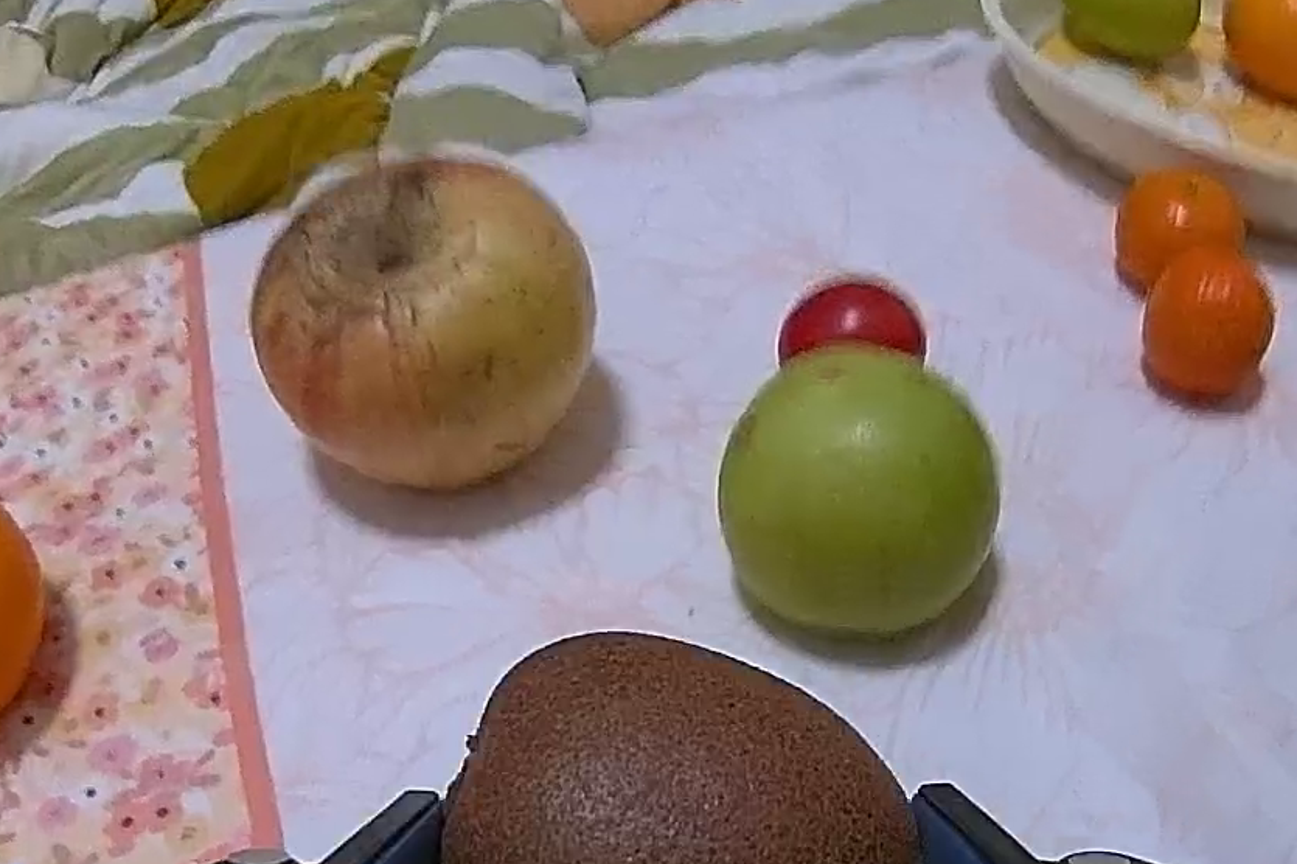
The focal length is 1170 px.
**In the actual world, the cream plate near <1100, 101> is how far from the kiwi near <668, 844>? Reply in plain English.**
It's about 27.0 centimetres.

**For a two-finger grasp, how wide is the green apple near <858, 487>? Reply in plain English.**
5.1 centimetres, roughly.

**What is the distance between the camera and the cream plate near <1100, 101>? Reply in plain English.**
It's roughly 30.5 centimetres from the lens.

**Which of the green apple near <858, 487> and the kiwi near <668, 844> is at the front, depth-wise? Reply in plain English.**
The kiwi is closer.

